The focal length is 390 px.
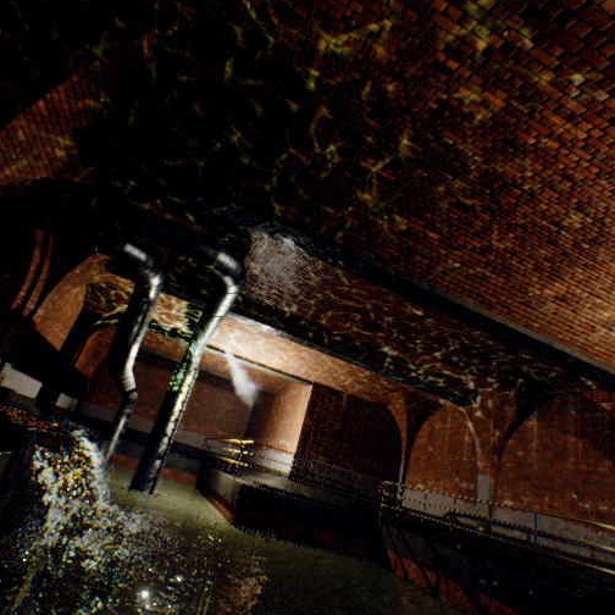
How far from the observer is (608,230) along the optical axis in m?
5.59

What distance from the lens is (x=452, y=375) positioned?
12.1m

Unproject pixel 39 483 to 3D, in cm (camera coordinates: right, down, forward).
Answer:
(-511, 336, 719)

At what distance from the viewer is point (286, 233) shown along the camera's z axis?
265 inches

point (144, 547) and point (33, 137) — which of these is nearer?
point (33, 137)

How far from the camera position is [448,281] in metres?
7.21

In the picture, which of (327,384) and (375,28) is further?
(327,384)

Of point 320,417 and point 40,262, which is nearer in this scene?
point 40,262

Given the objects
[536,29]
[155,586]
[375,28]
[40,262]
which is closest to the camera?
[536,29]

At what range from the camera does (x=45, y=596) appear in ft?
37.4

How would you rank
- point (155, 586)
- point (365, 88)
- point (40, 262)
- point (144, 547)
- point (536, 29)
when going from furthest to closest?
point (144, 547), point (155, 586), point (40, 262), point (365, 88), point (536, 29)

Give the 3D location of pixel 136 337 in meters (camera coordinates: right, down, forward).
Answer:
(-4.23, 0.74, 9.45)

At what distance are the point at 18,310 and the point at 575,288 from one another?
447 inches

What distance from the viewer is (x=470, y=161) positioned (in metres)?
5.11

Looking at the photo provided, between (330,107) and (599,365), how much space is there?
25.5 feet

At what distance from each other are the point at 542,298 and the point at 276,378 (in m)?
14.1

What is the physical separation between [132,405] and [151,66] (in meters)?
16.1

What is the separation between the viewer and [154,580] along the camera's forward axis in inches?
627

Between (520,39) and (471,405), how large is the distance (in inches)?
465

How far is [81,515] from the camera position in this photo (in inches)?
620

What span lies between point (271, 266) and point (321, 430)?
9.39m

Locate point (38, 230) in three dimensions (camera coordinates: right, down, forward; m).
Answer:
(-5.83, -1.67, 8.27)

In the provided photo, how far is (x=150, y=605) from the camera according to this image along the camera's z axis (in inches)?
531
